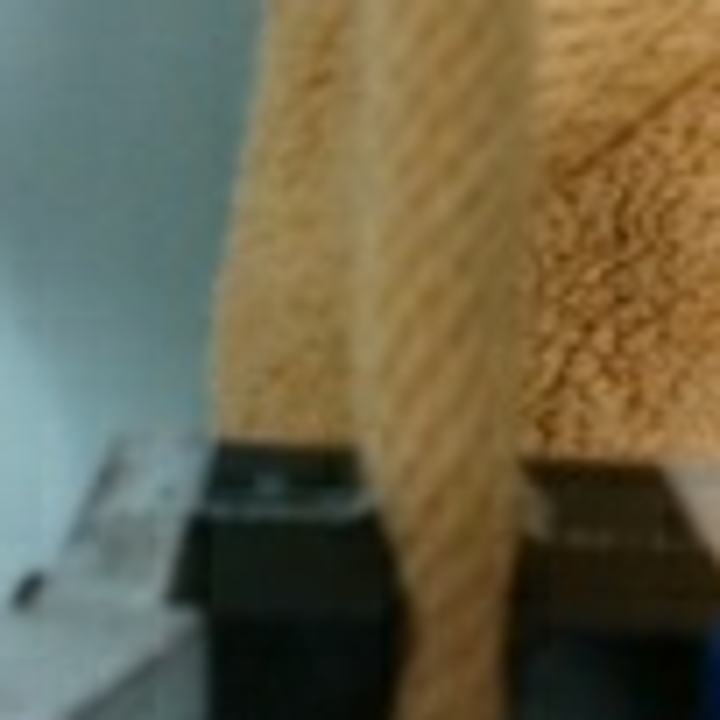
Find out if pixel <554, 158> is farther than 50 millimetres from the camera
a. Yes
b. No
a
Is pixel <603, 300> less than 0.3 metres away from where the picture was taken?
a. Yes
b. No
a
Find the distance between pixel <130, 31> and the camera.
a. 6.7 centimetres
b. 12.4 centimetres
b
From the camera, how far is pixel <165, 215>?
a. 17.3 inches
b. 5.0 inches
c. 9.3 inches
b
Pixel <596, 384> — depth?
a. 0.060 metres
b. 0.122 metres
b
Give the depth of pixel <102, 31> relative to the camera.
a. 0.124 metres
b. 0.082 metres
a
